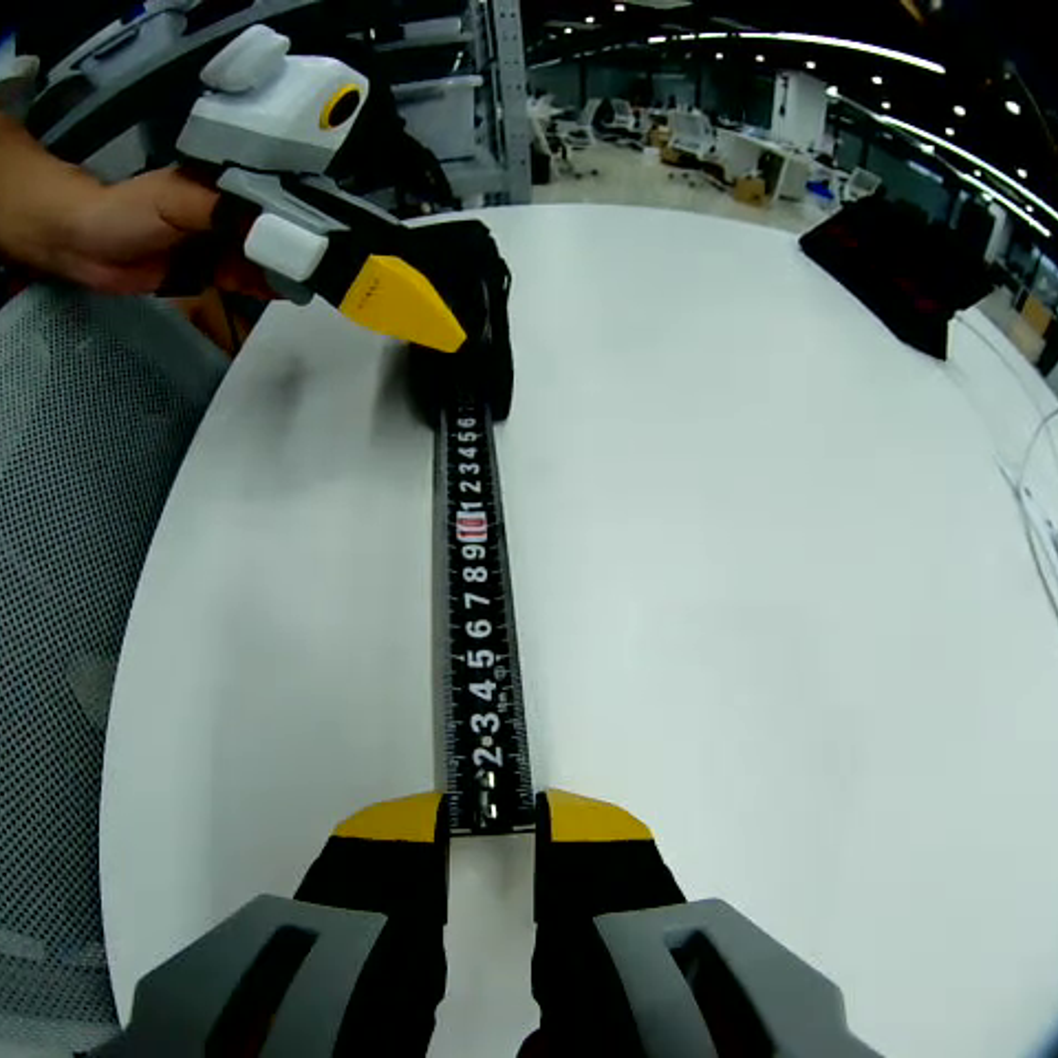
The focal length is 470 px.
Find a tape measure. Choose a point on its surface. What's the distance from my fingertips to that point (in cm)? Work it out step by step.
Where the fingertips would meet: pixel (506, 773), depth ≈ 12.5 cm
Tape measure: pixel (483, 710), depth ≈ 12.2 cm
Ahead = object depth - fingertip depth = 12.2 - 12.5 = -0.3 cm
Right of the fingertips ≈ -0.6 cm
Down from the fingertips ≈ -2.1 cm
Total distance = sqrt(ahead^2 + right^2 + down^2) = sqrt((-0.3)^2 + (-0.6)^2 + (-2.1)^2) = 2.2 cm
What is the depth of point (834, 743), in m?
0.128
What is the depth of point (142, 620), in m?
0.171
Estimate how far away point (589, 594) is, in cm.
16.6
